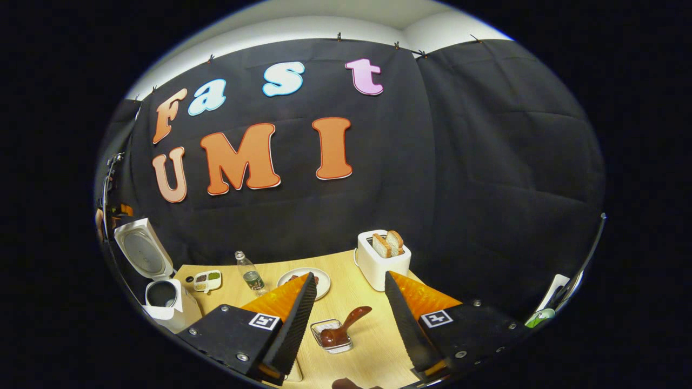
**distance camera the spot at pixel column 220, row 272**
59.0 cm.

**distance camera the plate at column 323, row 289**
52.0 cm.

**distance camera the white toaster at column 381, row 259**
45.1 cm.

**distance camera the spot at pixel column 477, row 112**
52.4 cm.

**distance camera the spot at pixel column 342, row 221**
81.7 cm.

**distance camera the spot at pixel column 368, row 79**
64.6 cm.

